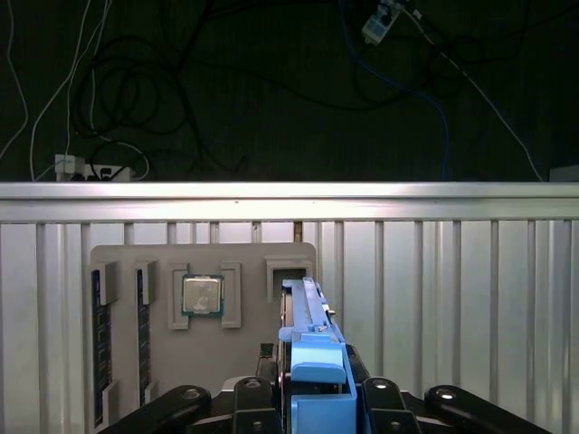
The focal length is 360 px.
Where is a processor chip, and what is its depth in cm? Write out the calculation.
Location: (202, 289)
Edge pixels: (202, 314), (203, 274)
Size in pixels = sqrt((203 - 202)^2 + (314 - 274)^2) = 40 px
Physical size: about 3.5 cm
Distance from the camera = focal length * physical size / size in pixels = 360 * 3.5 / 40 = 31.5 cm
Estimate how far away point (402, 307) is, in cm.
35.4
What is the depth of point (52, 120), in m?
1.146
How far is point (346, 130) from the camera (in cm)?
119.9
